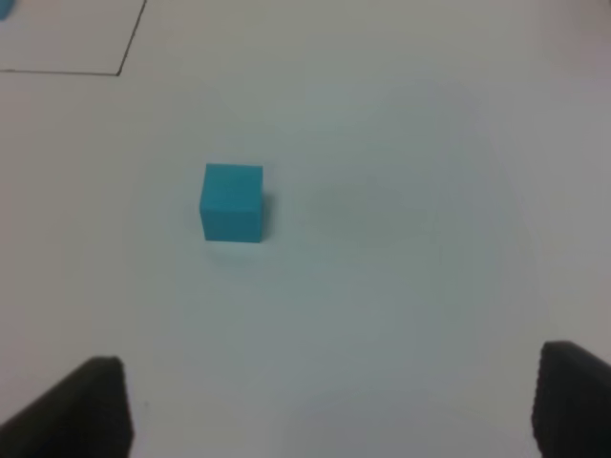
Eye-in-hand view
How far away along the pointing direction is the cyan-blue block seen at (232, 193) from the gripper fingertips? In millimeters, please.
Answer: ~277 millimeters
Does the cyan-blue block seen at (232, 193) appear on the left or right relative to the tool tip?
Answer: left
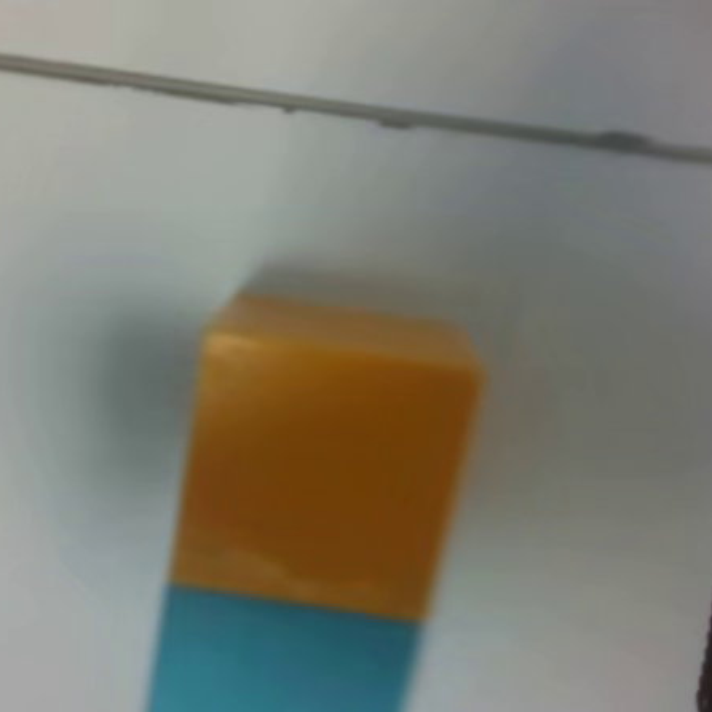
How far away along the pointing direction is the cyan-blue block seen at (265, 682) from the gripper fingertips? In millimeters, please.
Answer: ~23 millimeters
